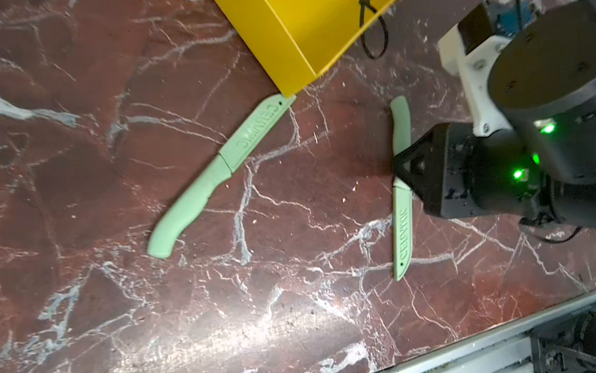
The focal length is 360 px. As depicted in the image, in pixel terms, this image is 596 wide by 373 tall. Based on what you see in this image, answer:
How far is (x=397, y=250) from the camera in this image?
0.362 metres

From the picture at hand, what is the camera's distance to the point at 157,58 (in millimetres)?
275

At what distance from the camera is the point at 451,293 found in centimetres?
39.3

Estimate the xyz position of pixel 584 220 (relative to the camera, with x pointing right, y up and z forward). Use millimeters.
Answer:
(164, -19, 209)

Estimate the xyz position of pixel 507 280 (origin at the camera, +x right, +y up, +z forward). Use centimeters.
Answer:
(25.1, -10.6, 43.2)

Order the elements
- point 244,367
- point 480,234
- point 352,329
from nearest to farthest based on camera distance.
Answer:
point 244,367 → point 352,329 → point 480,234

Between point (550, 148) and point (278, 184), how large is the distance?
196 millimetres

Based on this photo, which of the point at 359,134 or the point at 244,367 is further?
the point at 359,134

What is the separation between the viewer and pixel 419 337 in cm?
37.1

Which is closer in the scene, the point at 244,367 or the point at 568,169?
the point at 568,169

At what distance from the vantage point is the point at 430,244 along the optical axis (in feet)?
1.256

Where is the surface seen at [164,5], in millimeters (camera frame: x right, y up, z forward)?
(-104, 131, 280)

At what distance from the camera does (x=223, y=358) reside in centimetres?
28.4

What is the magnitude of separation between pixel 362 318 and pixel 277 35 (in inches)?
9.72

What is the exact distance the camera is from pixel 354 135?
0.349 meters

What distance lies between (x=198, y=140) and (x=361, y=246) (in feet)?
0.584

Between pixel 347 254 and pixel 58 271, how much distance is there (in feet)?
0.771

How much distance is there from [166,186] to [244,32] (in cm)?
12.9

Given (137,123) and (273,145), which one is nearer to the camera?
(137,123)

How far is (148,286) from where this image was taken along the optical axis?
0.263m

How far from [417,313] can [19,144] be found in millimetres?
373

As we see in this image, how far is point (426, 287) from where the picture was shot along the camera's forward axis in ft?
1.241

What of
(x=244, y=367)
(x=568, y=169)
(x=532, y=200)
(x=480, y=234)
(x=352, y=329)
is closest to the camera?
(x=568, y=169)
